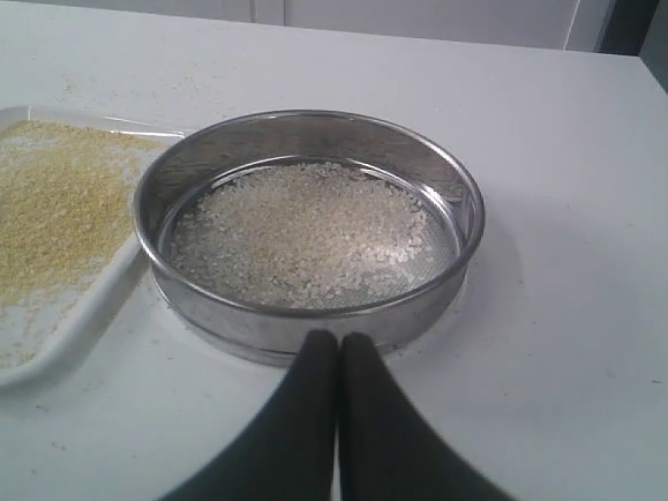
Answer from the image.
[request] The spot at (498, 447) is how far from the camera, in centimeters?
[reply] approx. 28.2 centimeters
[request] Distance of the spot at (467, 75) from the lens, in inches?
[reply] approx. 24.0 inches
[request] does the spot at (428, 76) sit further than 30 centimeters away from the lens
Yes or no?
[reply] yes
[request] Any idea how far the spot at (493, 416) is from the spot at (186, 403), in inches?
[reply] approx. 6.2 inches
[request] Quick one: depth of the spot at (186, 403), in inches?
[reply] approx. 11.7 inches
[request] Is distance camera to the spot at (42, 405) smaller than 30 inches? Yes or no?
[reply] yes
